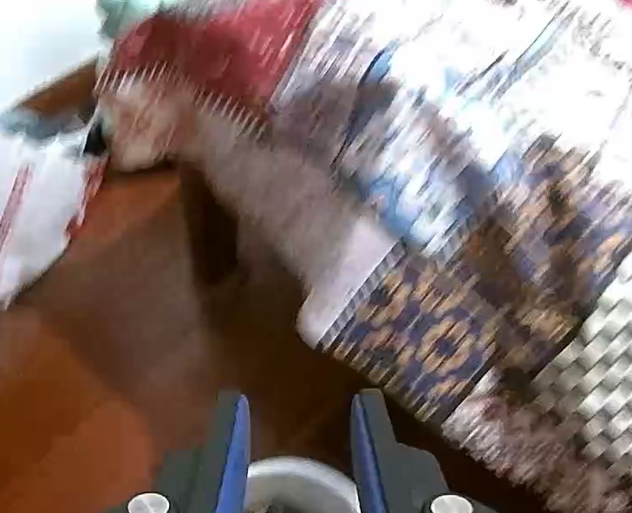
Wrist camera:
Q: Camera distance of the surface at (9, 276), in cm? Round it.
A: Approximately 77 cm.
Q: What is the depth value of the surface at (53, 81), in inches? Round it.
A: 39 in from the camera.
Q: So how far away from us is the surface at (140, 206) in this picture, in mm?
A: Roughly 915 mm from the viewpoint.
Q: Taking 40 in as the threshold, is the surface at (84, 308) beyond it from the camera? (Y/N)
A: N
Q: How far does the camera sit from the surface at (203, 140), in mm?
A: 507 mm from the camera.
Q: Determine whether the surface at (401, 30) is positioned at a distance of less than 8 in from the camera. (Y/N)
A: N
